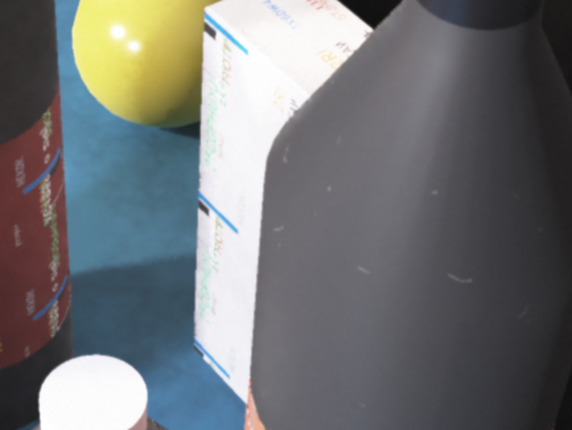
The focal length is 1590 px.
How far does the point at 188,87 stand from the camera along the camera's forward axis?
69.9cm

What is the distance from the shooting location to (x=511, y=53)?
1.138 feet

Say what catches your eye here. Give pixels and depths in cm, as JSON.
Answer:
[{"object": "bottle", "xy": [426, 258], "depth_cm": 36.1}]

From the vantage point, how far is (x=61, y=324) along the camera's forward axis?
1.990ft

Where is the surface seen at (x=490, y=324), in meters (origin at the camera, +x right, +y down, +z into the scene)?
(0.047, 0.025, 0.368)

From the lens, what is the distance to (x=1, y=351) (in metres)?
0.584

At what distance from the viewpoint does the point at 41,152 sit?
53.4 cm

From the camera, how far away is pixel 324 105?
37.7 centimetres

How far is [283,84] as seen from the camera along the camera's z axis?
50.6cm

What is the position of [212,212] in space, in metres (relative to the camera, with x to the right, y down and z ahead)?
(-0.027, -0.001, 0.586)

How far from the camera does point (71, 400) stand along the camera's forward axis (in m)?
0.453
